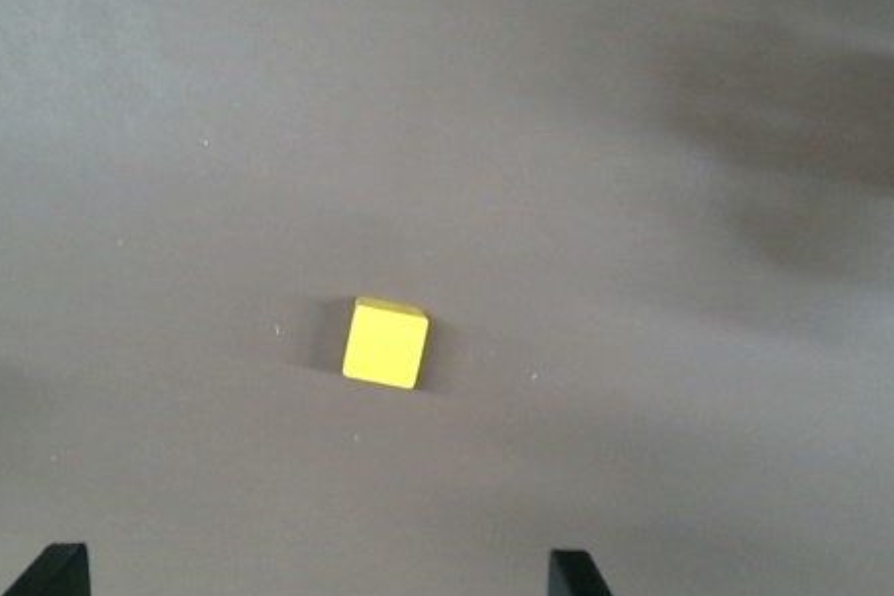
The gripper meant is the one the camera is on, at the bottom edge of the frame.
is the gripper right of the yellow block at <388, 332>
no
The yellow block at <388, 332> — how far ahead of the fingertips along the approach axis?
About 0.360 meters, forward only.
